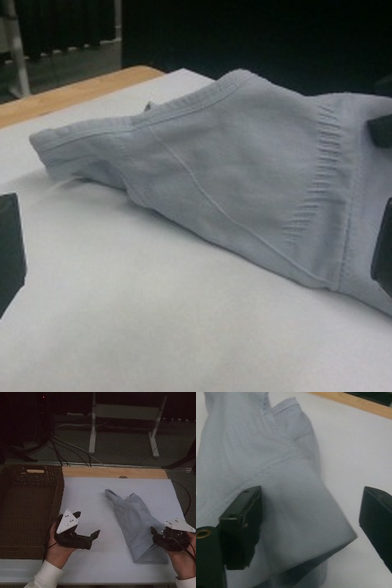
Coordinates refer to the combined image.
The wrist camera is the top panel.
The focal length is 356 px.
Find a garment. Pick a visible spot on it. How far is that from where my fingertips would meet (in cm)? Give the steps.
Where the fingertips would meet: at (195, 220), depth ≈ 11.4 cm
Garment: at (244, 172), depth ≈ 27.8 cm
Ahead = object depth - fingertip depth = 27.8 - 11.4 = 16.4 cm
Right of the fingertips ≈ 5.2 cm
Down from the fingertips ≈ -2.7 cm
Straight-line distance = sqrt(ahead^2 + right^2 + down^2) = sqrt(16.4^2 + 5.2^2 + (-2.7)^2) = 17.4 cm
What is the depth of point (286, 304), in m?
0.259
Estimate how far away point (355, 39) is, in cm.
73.6
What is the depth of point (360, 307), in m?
0.262
